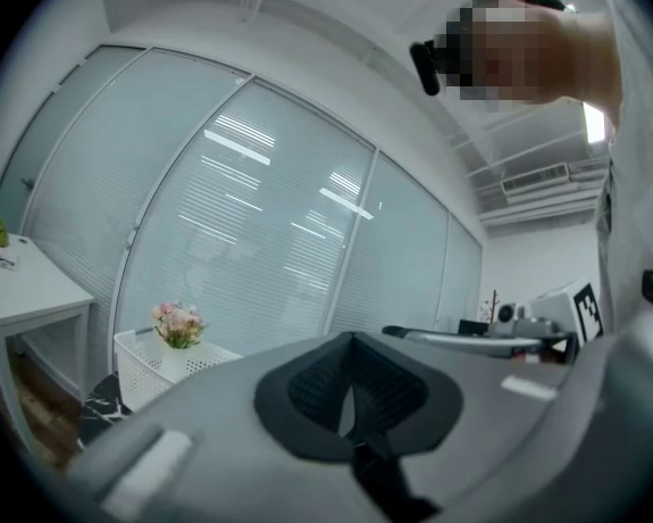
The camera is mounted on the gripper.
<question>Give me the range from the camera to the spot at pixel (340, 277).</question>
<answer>98.6 centimeters</answer>
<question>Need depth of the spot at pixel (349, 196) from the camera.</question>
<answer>105.2 centimeters</answer>
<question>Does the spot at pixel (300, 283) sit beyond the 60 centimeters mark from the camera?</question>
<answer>yes</answer>
